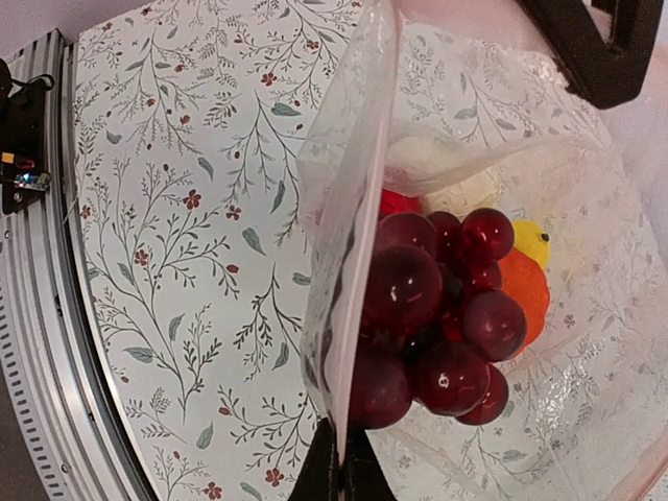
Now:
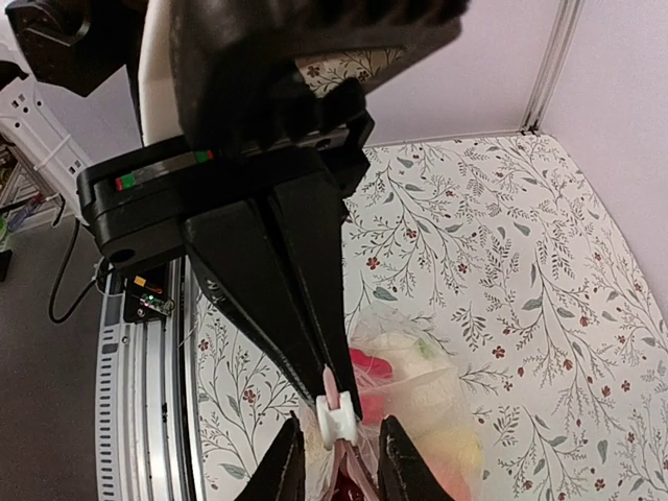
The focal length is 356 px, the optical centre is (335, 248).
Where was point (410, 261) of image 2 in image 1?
[313, 72]
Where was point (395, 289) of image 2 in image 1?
[297, 103]
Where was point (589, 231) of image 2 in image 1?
hidden
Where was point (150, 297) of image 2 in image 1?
[25, 177]
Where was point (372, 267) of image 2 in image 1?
[268, 83]
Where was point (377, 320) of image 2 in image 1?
[278, 139]
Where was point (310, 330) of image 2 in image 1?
moved
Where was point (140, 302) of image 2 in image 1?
[14, 184]
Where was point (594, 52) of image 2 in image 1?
out of view
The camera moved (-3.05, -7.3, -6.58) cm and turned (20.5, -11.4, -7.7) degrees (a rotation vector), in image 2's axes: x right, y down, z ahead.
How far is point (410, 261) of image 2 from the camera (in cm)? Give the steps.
Match in image 1: (313, 72)
Lens distortion: too large to triangulate
Estimated depth ≈ 48.5 cm
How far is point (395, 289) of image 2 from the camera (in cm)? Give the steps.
Match in image 1: (297, 103)
Lens distortion: too large to triangulate
Estimated depth ≈ 46.3 cm
